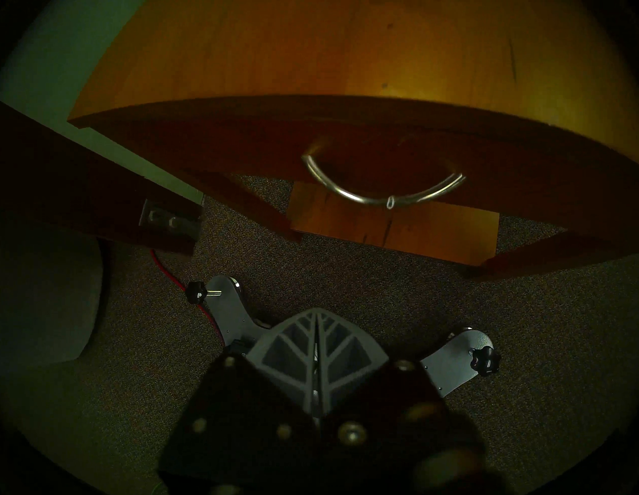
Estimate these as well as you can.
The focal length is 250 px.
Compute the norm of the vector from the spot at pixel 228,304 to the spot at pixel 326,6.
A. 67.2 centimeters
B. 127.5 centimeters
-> A.
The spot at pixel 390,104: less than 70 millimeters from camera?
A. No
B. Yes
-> A.
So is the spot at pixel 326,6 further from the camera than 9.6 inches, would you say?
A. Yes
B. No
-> B.
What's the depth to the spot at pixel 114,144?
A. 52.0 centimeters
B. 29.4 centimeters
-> A.
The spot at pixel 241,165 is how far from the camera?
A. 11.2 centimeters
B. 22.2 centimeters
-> B.
